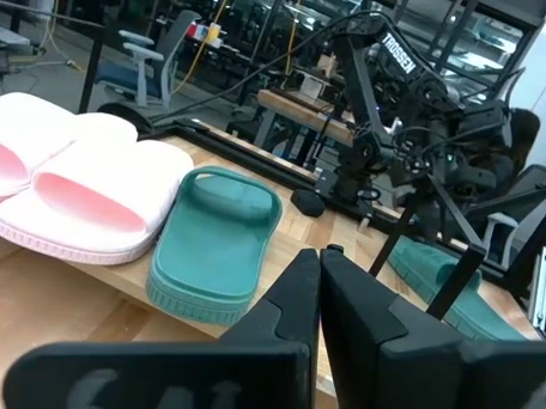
Q: A list of the two items meant to run from right to left was accidentally written left to right. Which item heads that mistaken list, the pink slides or the teal slide?
A: the pink slides
Q: Hauling the teal slide over to the pink slides, which side of the teal slide is the leading side, right or left?
A: left
